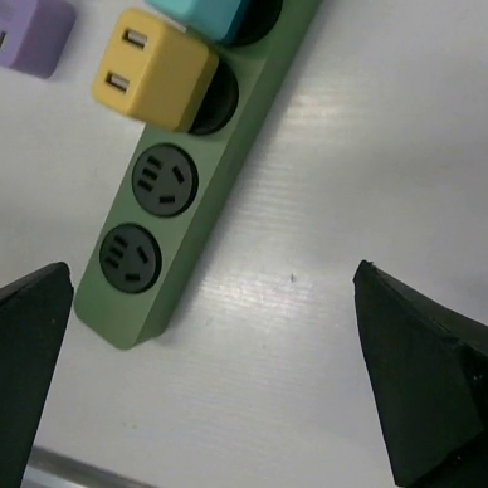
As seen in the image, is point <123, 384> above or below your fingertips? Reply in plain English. In the image, point <123, 384> is below the fingertips.
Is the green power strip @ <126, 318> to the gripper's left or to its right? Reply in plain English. Horizontally, the green power strip @ <126, 318> is offset from the gripper to the left.
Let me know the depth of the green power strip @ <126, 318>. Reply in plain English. The green power strip @ <126, 318> is at a depth of 25.6 cm.
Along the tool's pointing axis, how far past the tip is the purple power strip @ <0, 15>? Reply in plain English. The axial distance from the jaws to the purple power strip @ <0, 15> is 18.0 cm.
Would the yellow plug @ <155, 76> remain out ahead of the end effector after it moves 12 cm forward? no
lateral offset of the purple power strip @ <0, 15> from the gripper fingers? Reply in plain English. The arm's lateral step to align the jaws with the purple power strip @ <0, 15> is 12.4 cm left.
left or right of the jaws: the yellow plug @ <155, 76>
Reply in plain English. Aligning the TCP with the yellow plug @ <155, 76> requires a shift to the left.
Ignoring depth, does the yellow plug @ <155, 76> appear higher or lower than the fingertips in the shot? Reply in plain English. The yellow plug @ <155, 76> is higher in the shot.
